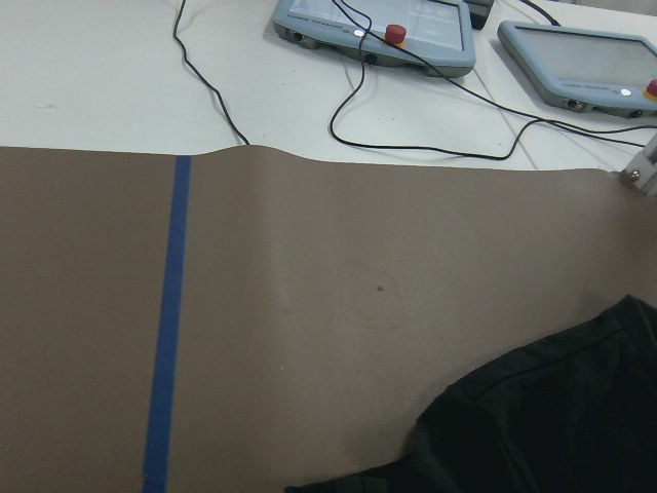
So which is further, pixel (128, 204) or pixel (457, 116)? Reply in plain English.
It's pixel (457, 116).

Out of pixel (97, 60) and pixel (359, 369), which one is the farther away? Reply in plain English.
Pixel (97, 60), it's more distant.

Give me the depth of pixel (71, 40). Round it. Reply in plain English.
Somewhere near 60 cm.

Please tell me the depth of pixel (193, 66) as seen from the camera. Round it. Reply in plain English.
I'd estimate 61 cm.

Depth to pixel (505, 184), please. Round it. Reply in plain English.
About 38 cm.

